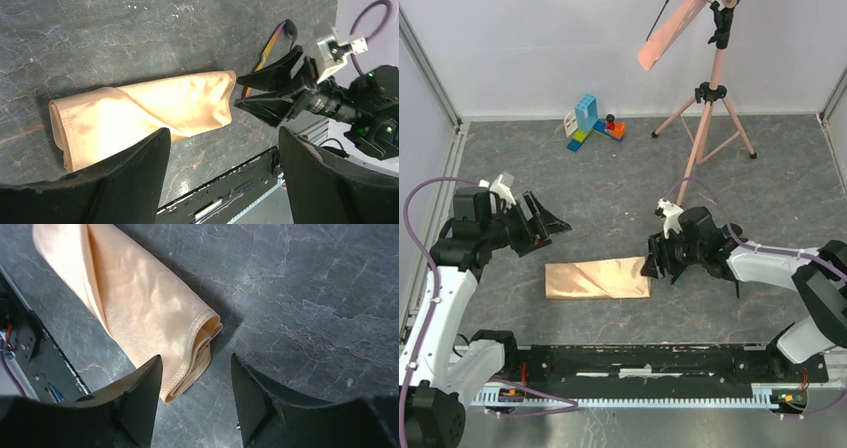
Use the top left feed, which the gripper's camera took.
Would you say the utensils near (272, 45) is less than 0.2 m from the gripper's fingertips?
No
